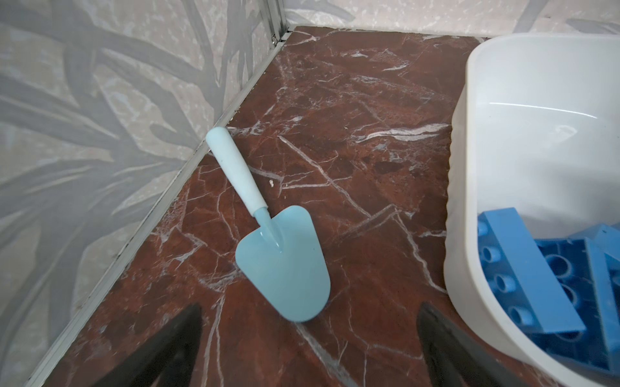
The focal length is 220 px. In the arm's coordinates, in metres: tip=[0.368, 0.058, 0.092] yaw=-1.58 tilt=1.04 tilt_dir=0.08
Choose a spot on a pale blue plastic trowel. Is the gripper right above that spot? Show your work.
Pale blue plastic trowel: at (282, 265)
Spot straight below the gripper: (321, 327)
Error right in the picture ~ -0.030 m
Error up in the picture ~ 0.043 m
Picture right, in the arm's axes = (cos(yaw), sin(yaw)) = (cos(-1.58), sin(-1.58)) = (-0.009, -1.000)
Picture up, in the arm's axes = (-sin(yaw), cos(yaw)) = (1.000, -0.009)
Move = error right * picture right + error up * picture up = -0.030 * (-0.009, -1.000) + 0.043 * (1.000, -0.009) = (0.043, 0.030) m
Target = tip + move = (0.368, 0.058) + (0.043, 0.030) = (0.411, 0.088) m
Distance to move = sqrt(0.043**2 + 0.030**2) = 0.052 m
Lined up (within 0.02 m)? 0.052 >= 0.02, so no
